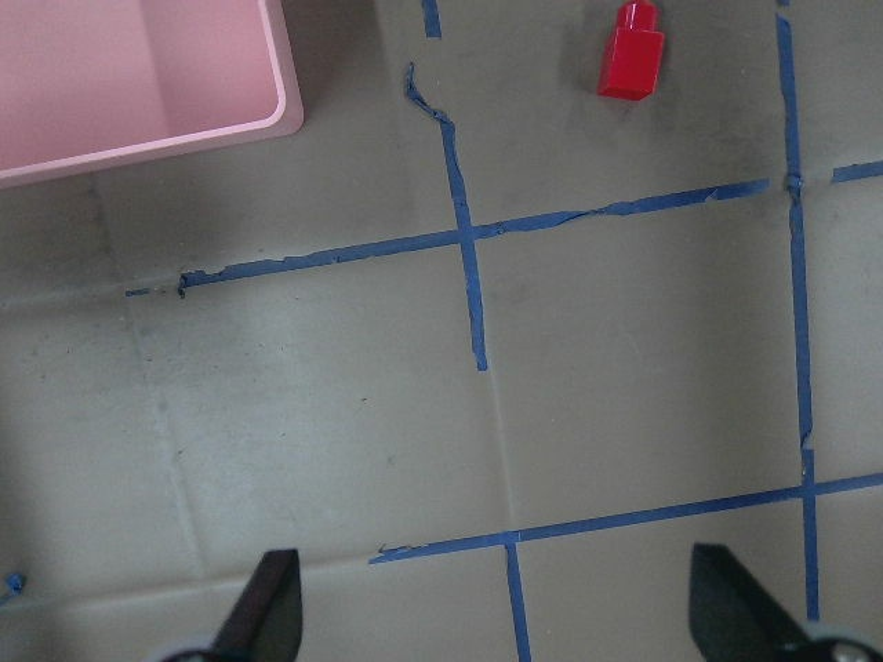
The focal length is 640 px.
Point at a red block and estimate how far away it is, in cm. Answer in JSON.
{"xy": [632, 55], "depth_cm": 41.1}
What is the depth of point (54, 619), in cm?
51.5
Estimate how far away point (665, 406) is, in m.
0.488
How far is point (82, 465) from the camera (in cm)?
49.1
